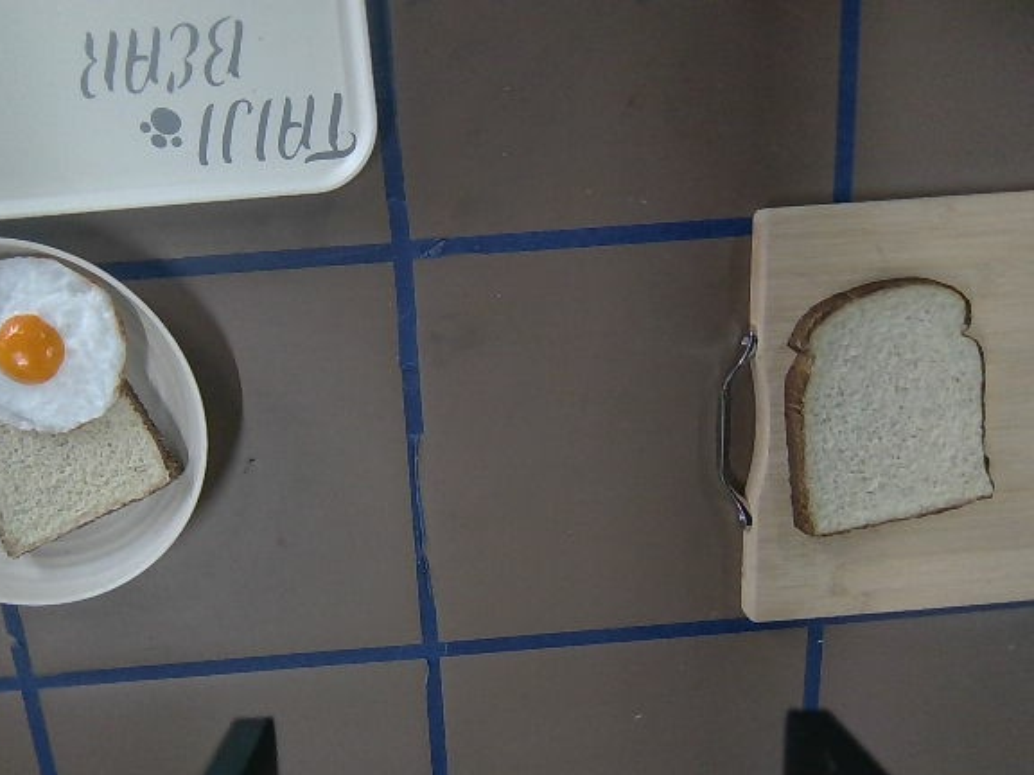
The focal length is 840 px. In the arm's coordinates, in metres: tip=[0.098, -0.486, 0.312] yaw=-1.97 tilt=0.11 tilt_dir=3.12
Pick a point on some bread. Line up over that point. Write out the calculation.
Bread: at (884, 393)
Where the gripper would land: (462, 416)
Offset right in the picture ≈ 0.227 m
Offset up in the picture ≈ 0.010 m
Picture right, in the arm's axes = (cos(yaw), sin(yaw)) = (cos(-1.97), sin(-1.97)) = (-0.389, -0.921)
Picture up, in the arm's axes = (-sin(yaw), cos(yaw)) = (0.921, -0.389)
Move = offset right * picture right + offset up * picture up = 0.227 * (-0.389, -0.921) + 0.010 * (0.921, -0.389) = (-0.079, -0.213) m
Goal = tip + move = (0.098, -0.486) + (-0.079, -0.213) = (0.019, -0.699) m
Distance to move = sqrt((-0.079)^2 + (-0.213)^2) = 0.227 m
Already lined up (within 0.02 m)? 0.227 >= 0.02, so no
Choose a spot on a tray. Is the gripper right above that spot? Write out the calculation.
Tray: at (968, 555)
Where the gripper would land: (462, 416)
Offset right in the picture ≈ 0.297 m
Offset up in the picture ≈ -0.093 m
Picture right, in the arm's axes = (cos(yaw), sin(yaw)) = (cos(-1.97), sin(-1.97)) = (-0.389, -0.921)
Picture up, in the arm's axes = (-sin(yaw), cos(yaw)) = (0.921, -0.389)
Move = offset right * picture right + offset up * picture up = 0.297 * (-0.389, -0.921) + (-0.093) * (0.921, -0.389) = (-0.201, -0.237) m
Goal = tip + move = (0.098, -0.486) + (-0.201, -0.237) = (-0.103, -0.723) m
Distance to move = sqrt((-0.201)^2 + (-0.237)^2) = 0.311 m
Lined up (within 0.02 m)? 0.311 >= 0.02, so no
